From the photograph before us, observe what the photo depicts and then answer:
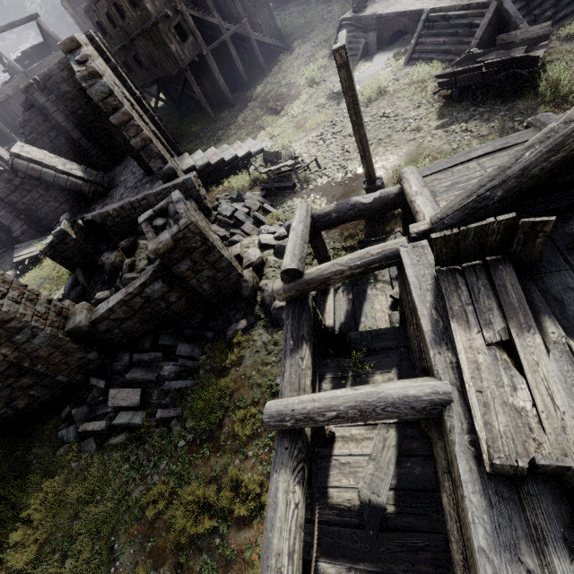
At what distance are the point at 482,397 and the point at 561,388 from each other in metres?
0.60

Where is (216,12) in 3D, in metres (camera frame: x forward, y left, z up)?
(21.38, 5.24, 20.47)

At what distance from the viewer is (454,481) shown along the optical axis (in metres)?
2.69

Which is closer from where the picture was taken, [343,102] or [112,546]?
[112,546]

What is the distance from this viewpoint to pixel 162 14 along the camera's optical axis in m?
19.2

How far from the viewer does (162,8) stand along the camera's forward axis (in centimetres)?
1930

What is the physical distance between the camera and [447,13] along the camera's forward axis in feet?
43.4

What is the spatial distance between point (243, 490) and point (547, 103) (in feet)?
46.5

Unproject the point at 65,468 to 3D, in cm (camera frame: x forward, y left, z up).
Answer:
(754, 583, -477)

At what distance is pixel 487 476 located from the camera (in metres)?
2.42

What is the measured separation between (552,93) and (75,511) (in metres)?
17.7

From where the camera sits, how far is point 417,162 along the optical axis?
9.34 m

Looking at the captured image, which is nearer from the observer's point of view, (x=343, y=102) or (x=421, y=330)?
(x=421, y=330)

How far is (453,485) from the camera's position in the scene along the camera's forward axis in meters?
2.73

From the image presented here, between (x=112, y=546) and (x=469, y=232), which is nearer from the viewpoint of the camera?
(x=469, y=232)

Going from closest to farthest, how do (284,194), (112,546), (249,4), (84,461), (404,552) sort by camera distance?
1. (404,552)
2. (112,546)
3. (84,461)
4. (284,194)
5. (249,4)

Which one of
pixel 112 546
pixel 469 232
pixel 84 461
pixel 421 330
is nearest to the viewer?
pixel 469 232

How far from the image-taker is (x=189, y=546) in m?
5.72

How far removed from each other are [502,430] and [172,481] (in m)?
6.87

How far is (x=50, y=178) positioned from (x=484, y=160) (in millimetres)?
21226

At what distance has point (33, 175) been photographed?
53.9ft

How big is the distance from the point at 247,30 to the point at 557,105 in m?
23.9

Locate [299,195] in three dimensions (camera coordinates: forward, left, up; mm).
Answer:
(12281, -518, 3934)
